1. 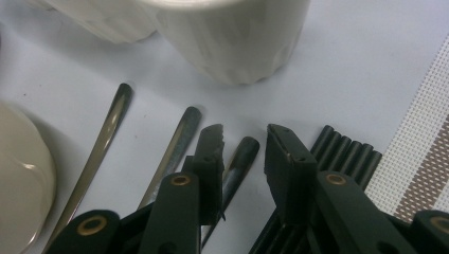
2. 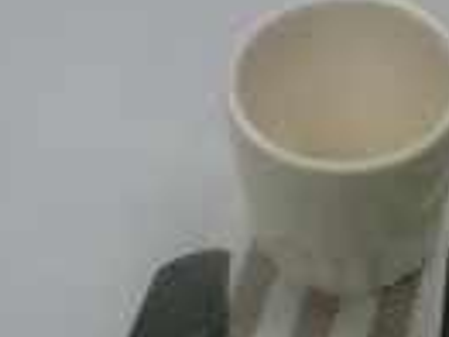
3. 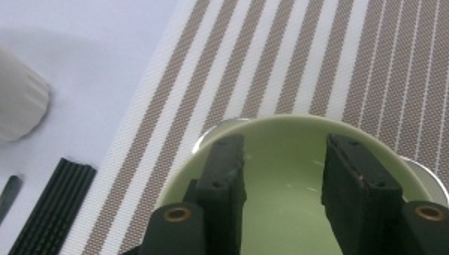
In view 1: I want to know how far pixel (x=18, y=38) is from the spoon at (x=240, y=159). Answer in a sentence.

The direct distance between pixel (x=18, y=38) and the spoon at (x=240, y=159) works out to 16.7 cm.

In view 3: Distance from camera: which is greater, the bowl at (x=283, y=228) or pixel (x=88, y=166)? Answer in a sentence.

Comparing the bowl at (x=283, y=228) with pixel (x=88, y=166), the object at greater depth is pixel (x=88, y=166).

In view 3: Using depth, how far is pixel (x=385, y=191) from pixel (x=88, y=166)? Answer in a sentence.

A straight line from pixel (x=385, y=191) to pixel (x=88, y=166) would be 20.7 cm long.

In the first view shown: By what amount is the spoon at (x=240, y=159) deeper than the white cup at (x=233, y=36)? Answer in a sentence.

The depth of the spoon at (x=240, y=159) minus the depth of the white cup at (x=233, y=36) comes out to 4.5 cm.

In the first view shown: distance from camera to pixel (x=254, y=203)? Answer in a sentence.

Looking through the camera, pixel (x=254, y=203) is about 11.2 cm away.

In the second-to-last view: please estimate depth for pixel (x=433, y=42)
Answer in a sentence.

The distance from the camera to pixel (x=433, y=42) comes out to 20.3 cm.

